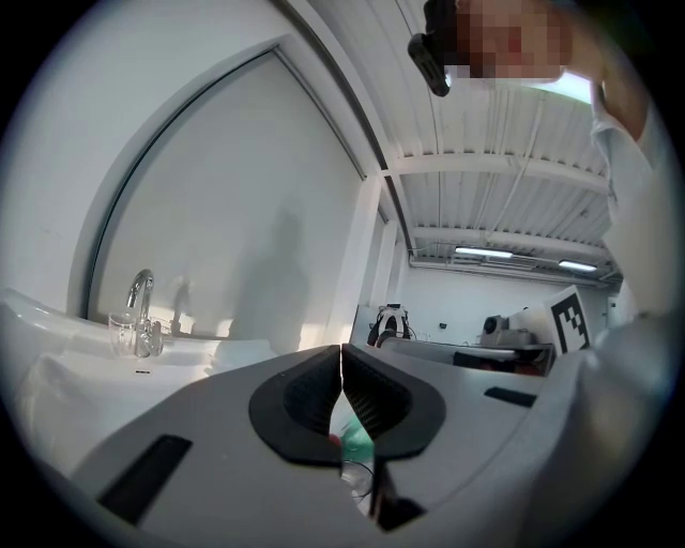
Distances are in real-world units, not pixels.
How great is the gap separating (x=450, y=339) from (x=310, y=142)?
176.28 inches

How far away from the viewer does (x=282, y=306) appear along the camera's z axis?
93.4cm

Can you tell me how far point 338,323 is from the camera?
1.369 meters

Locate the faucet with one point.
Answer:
(146, 303)

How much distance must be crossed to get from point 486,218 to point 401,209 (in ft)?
4.900

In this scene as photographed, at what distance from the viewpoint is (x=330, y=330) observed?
4.489 feet

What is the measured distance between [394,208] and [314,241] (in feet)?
5.356

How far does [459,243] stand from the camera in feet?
9.685

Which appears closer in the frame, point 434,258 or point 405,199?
point 405,199

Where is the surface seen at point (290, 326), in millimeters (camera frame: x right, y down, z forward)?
(-335, 365, 1006)

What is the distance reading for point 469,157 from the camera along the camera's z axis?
1206 mm

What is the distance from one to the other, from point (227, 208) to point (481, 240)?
3.592 m

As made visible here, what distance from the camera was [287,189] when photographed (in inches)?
33.99

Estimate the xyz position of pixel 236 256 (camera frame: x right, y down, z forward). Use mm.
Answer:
(-487, -72, 666)

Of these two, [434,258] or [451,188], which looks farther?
[434,258]

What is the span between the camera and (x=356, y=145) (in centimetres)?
129.8

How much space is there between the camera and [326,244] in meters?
1.252

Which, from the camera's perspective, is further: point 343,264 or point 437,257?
point 437,257
